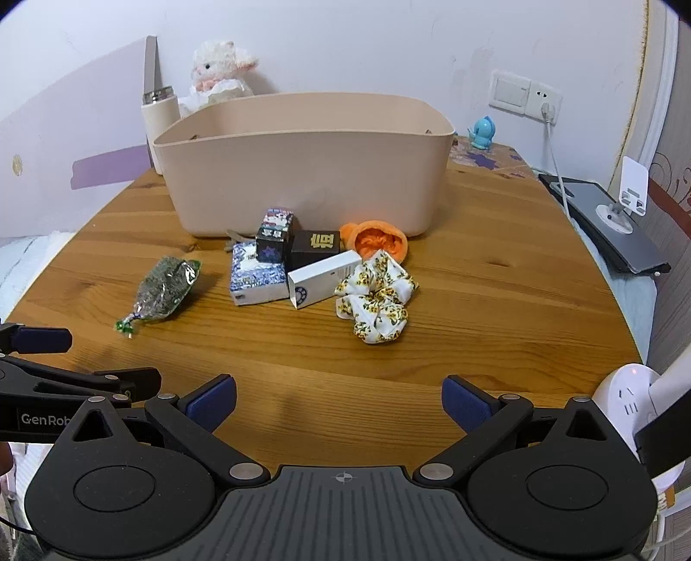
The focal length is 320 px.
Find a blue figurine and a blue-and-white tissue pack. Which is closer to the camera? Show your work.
Blue figurine: at (483, 131), depth: about 53.8 cm
Blue-and-white tissue pack: at (255, 283), depth: about 25.0 cm
Depths: 25.0 < 53.8
Closer to the camera: blue-and-white tissue pack
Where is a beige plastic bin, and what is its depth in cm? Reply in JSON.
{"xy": [334, 158], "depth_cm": 24.8}
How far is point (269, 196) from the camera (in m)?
0.279
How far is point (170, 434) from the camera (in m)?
0.067
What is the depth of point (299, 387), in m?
0.212
